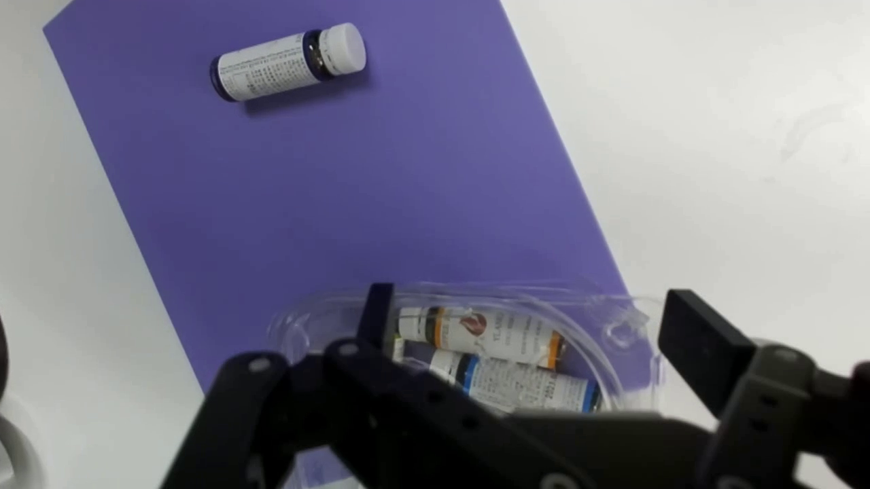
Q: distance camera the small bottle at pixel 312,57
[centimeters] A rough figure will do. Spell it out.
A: twenty-four centimetres
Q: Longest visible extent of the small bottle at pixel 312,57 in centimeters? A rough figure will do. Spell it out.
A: eight centimetres
